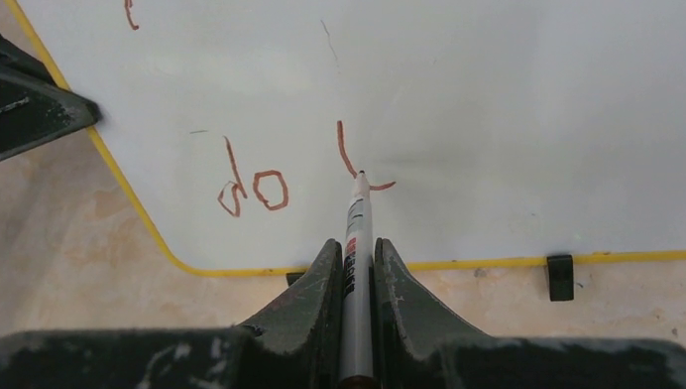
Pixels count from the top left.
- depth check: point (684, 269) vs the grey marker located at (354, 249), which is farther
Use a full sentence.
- Between point (684, 269) and the grey marker located at (354, 249), the one lying at greater depth is point (684, 269).
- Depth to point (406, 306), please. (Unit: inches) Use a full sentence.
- Point (406, 306) sits 4 in from the camera.
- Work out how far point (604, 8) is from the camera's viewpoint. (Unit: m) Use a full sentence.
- Relative to the camera, point (604, 8) sits at a depth of 0.16 m.
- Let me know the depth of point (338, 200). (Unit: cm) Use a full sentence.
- The range from the camera to point (338, 200) is 25 cm.
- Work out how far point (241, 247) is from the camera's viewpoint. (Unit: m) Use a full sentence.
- In this image, the depth of point (241, 247) is roughly 0.29 m.
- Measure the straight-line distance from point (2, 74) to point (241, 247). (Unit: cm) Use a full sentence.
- The actual distance between point (2, 74) and point (241, 247) is close to 16 cm.
